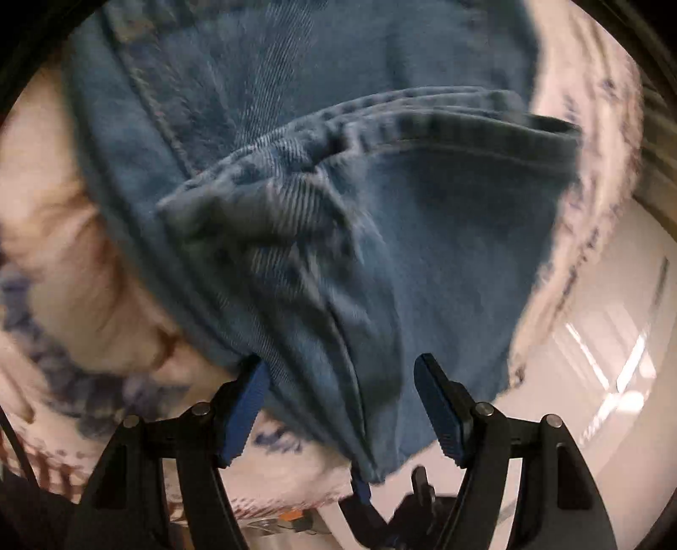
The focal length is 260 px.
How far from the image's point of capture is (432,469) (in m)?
0.55

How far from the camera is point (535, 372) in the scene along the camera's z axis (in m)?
0.56
